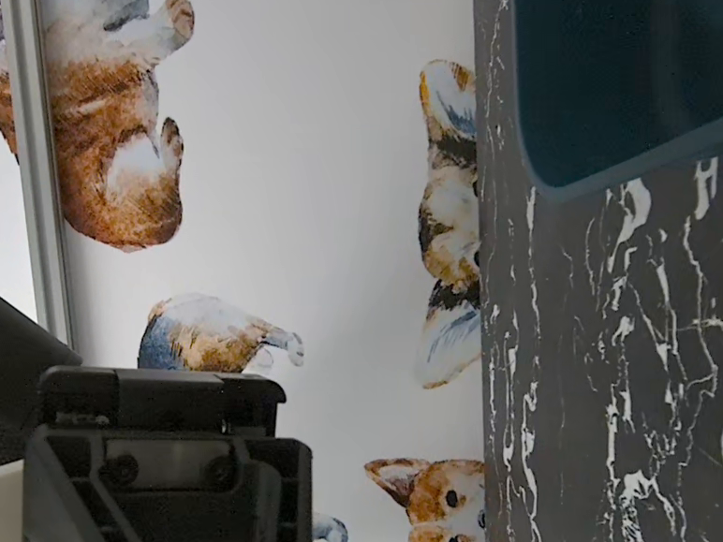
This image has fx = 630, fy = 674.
How long would a straight line from point (122, 303) to point (201, 309) be? Answer in millimeters.

Roughly 85 millimeters.

Point (201, 309) or point (645, 80), farther from camera?

Point (201, 309).

Point (645, 80) is how far from point (363, 288)? Answer in millimeters.

Roughly 370 millimeters.

Calculate the distance from point (51, 392) to point (291, 166). Answer in millimeters.

Roughly 521 millimeters.

which is deeper point (51, 392) or point (363, 288)

Point (363, 288).

